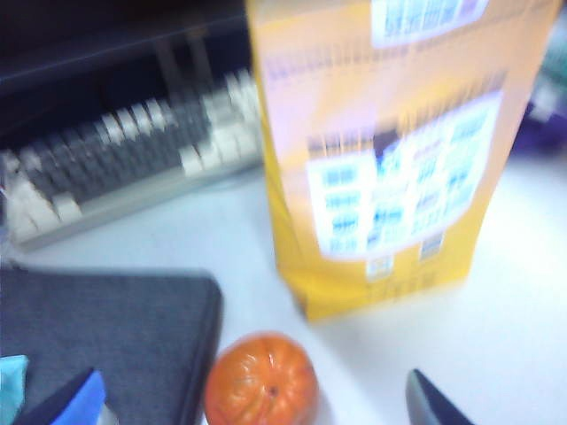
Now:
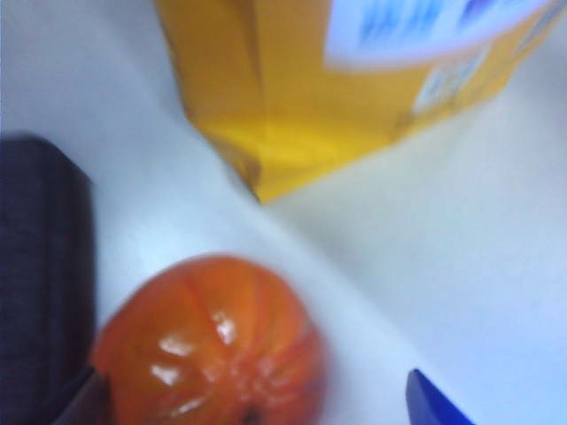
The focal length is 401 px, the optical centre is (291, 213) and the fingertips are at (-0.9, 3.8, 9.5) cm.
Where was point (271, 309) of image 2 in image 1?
[291, 354]
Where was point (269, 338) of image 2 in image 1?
[288, 365]
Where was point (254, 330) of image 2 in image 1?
[283, 360]
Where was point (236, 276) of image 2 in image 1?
[280, 340]
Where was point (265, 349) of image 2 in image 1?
[286, 368]
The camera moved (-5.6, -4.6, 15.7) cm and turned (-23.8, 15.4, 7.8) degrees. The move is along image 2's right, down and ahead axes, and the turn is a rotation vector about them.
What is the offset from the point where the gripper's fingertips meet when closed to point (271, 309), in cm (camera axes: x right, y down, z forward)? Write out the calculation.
Match in image 1: (291, 354)
Lens distortion: small
With the camera's turn undone = (291, 354) rotated by (23.8, -15.4, -7.8) degrees = (190, 189)
Parallax in y = 189 - 309 = -120 px
Pixels from centre = 189 - 213 = -24 px
Depth = (focal length * move down - pixels from centre * move ahead) / parallax = (401 * (-4.6) - (-24) * 15.7) / (-120) = (-1844.6 - (-376.8)) / (-120) = -1467.8 / (-120) = 12.2 cm
Right of the camera = (x - centre x) * depth / focal length = (271 - 291) * 12.2 / 401 = -0.6 cm
Down from the camera = (y - centre y) * depth / focal length = (309 - 213) * 12.2 / 401 = 2.9 cm
From the fingertips = (right, down, depth) - fingertips = (-0.6, 2.9, 12.2) - (-0.9, 3.8, 9.5) = (0.3, -0.9, 2.7) cm
Would the fingertips close on that exact spot? no
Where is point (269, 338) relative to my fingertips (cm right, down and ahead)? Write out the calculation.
Match in image 1: (288, 365)
Lens distortion: small
With the camera's turn undone = (288, 365) rotated by (23.8, -15.4, -7.8) degrees = (189, 200)
Parallax in y = 200 - 338 = -138 px
Pixels from centre = 200 - 213 = -13 px
Depth = (focal length * move down - pixels from centre * move ahead) / parallax = (401 * (-4.6) - (-13) * 15.7) / (-138) = (-1844.6 - (-204.1)) / (-138) = -1640.5 / (-138) = 11.9 cm
Right of the camera = (x - centre x) * depth / focal length = (269 - 291) * 11.9 / 401 = -0.7 cm
Down from the camera = (y - centre y) * depth / focal length = (338 - 213) * 11.9 / 401 = 3.7 cm
From the fingertips = (right, down, depth) - fingertips = (-0.7, 3.7, 11.9) - (-0.9, 3.8, 9.5) = (0.2, -0.1, 2.4) cm
Would the fingertips close on that exact spot? no
